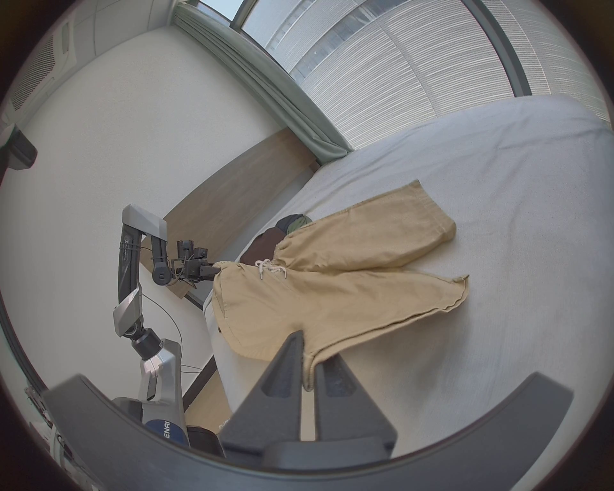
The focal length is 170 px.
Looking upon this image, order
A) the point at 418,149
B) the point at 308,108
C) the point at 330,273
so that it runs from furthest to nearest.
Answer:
the point at 308,108
the point at 418,149
the point at 330,273

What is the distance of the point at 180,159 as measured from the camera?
84.1cm

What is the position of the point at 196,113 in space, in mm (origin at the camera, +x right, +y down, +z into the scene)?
(-797, -969, 867)

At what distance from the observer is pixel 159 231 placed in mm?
386

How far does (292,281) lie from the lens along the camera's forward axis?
36.2 cm

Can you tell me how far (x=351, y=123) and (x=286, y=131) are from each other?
54.9 centimetres

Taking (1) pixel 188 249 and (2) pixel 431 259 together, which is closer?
(2) pixel 431 259

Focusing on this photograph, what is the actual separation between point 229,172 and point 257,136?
16.34 inches

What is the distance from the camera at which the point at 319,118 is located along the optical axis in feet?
3.466

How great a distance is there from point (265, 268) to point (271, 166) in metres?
1.021

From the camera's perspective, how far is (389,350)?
172mm

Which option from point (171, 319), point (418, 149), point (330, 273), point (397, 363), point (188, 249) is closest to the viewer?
point (397, 363)

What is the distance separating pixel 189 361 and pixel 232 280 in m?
1.091

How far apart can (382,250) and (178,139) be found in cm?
133.7

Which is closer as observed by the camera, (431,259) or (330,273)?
(431,259)

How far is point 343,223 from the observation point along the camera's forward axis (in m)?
0.448

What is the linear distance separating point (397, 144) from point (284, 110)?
92.6cm

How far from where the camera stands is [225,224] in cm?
97.7

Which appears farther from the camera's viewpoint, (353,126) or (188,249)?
(353,126)

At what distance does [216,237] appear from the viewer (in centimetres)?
94.2

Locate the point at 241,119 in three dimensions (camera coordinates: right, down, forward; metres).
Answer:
(-0.503, -0.999, 1.066)

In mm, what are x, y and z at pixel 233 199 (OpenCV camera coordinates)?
(-468, -302, 1012)

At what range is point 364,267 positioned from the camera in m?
0.285
